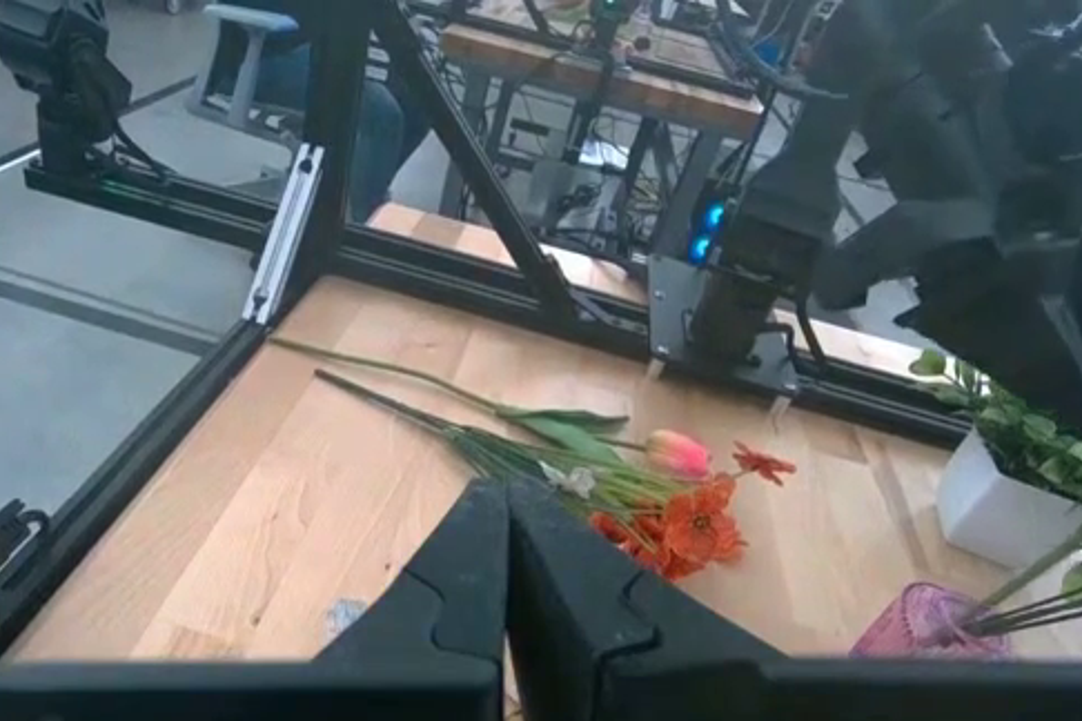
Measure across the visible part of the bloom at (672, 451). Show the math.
Actual size ≈ 4.4 cm
Opposite edges: (648, 439), (709, 469)
Apparent size = √((709 - 648)² + (469 - 439)²) = 68 px
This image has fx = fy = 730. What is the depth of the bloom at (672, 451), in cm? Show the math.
Distance from the camera = focal length × actual size / apparent size = 730 × 4.4 / 68 = 47.2 cm
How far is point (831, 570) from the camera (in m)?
0.454
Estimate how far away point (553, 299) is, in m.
0.609
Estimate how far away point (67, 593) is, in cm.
34.4
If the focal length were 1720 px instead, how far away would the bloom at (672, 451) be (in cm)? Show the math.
Distance from the camera = focal length × actual size / apparent size = 1720 × 4.4 / 68 = 111.3 cm
